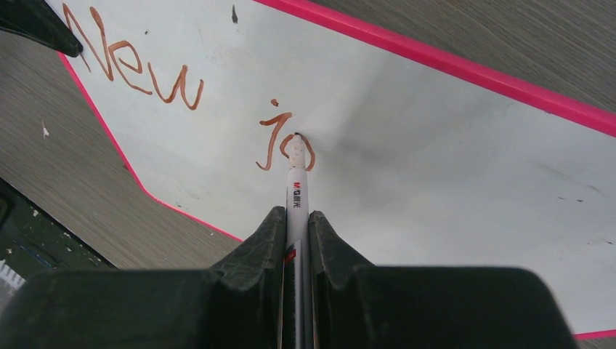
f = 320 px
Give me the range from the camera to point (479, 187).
15.8cm
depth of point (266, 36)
14.2cm
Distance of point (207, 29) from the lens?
15.2cm
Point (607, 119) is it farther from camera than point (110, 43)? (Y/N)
N
